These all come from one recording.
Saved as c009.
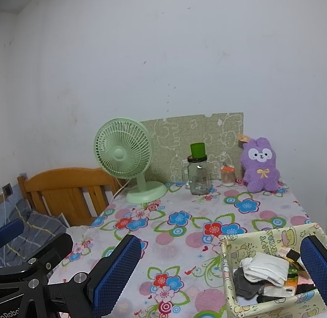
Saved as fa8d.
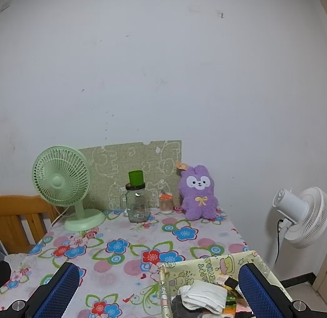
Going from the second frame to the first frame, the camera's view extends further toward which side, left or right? left
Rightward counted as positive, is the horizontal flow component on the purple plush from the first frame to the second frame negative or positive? negative
